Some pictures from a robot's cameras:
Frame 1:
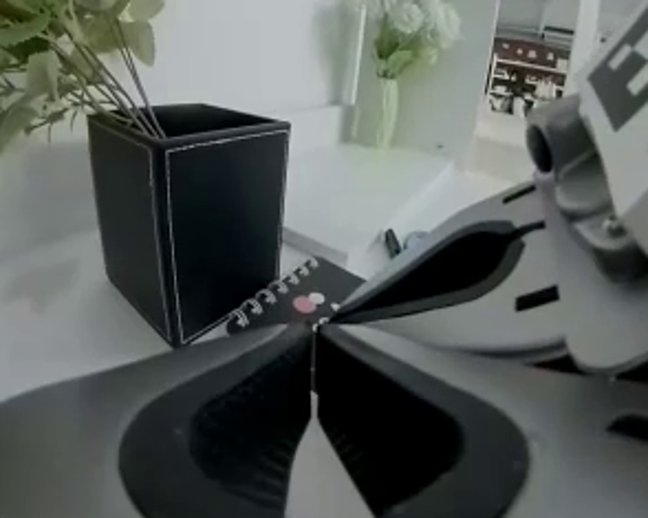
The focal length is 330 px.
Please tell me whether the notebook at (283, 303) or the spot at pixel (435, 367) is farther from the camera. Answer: the notebook at (283, 303)
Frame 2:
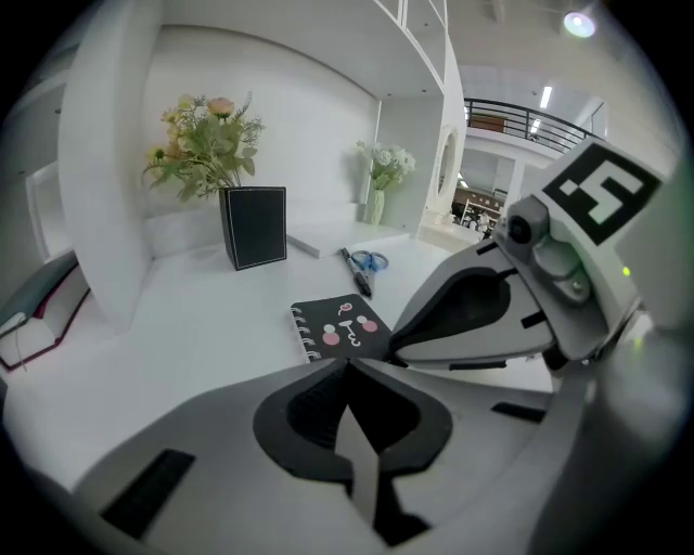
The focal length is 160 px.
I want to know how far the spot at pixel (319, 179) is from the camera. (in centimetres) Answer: 44.9 centimetres
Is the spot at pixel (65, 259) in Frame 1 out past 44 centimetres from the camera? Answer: no
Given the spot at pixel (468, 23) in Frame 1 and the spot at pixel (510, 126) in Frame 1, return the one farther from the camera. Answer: the spot at pixel (510, 126) in Frame 1
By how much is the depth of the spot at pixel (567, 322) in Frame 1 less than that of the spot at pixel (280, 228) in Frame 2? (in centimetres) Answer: 16.5 centimetres
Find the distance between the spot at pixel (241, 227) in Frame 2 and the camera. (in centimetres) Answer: 19.7 centimetres
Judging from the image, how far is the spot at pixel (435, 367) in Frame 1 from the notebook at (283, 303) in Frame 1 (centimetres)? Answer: 14.5 centimetres
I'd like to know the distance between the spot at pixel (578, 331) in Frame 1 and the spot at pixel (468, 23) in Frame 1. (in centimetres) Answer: 56.7 centimetres
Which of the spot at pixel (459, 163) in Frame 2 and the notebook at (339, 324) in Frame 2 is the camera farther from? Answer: the spot at pixel (459, 163) in Frame 2
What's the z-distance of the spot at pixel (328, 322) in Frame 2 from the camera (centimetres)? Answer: 15.1 centimetres
